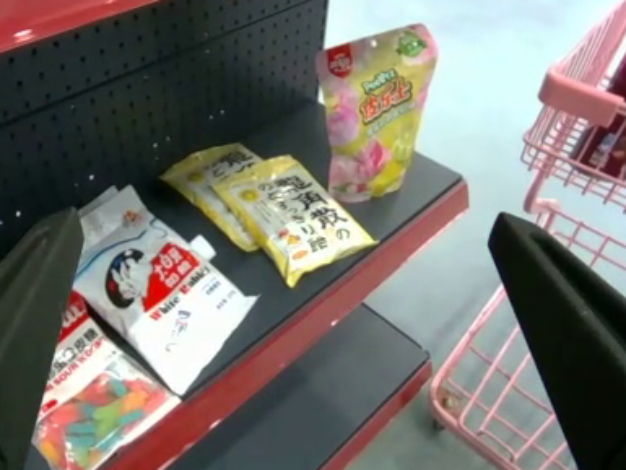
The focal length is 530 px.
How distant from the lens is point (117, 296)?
518 mm

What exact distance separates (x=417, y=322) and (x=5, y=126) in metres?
0.949

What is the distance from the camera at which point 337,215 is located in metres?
0.673

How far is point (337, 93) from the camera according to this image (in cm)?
62.9

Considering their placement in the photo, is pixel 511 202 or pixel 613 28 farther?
pixel 511 202

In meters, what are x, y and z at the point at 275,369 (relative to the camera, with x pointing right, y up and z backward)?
(-0.042, -0.148, -0.574)

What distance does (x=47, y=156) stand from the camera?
1.899ft

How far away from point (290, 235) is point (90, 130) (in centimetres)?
26.8

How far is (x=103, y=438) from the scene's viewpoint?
1.479 ft

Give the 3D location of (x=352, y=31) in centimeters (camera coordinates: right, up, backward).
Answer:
(16.6, 90.3, -242.5)

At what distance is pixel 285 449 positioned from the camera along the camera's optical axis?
34.13 inches

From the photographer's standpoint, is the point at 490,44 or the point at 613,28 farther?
the point at 490,44

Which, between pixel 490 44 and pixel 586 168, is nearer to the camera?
pixel 586 168

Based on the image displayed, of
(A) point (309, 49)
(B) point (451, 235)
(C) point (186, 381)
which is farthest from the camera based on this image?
(B) point (451, 235)

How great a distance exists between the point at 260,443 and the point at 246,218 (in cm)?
42.9

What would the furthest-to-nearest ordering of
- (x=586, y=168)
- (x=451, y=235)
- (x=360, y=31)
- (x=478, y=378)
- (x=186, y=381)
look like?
(x=360, y=31)
(x=451, y=235)
(x=478, y=378)
(x=586, y=168)
(x=186, y=381)

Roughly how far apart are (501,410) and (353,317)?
33.8 cm

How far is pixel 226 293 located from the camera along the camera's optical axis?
0.565 metres

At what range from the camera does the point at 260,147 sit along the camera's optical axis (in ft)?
2.596

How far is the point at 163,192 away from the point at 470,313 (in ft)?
2.740

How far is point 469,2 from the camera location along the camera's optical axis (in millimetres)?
2753

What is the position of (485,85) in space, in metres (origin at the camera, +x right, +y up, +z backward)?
(0.660, 0.578, -2.168)

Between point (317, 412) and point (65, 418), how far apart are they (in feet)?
1.781
